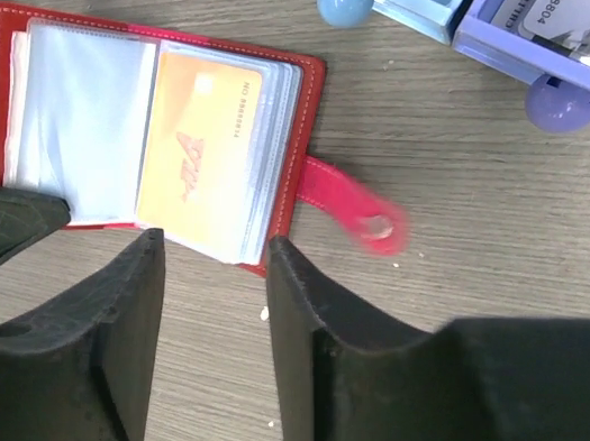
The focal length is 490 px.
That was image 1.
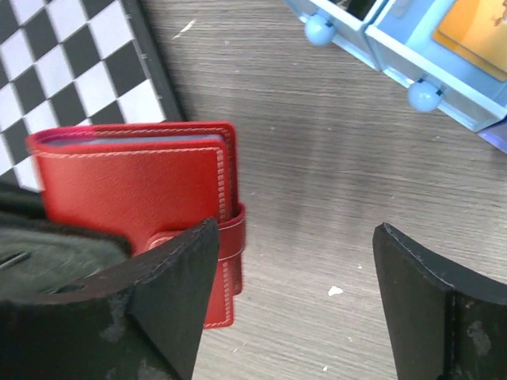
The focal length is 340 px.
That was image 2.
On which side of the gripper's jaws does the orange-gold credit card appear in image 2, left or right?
right
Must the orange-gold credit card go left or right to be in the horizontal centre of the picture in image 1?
right
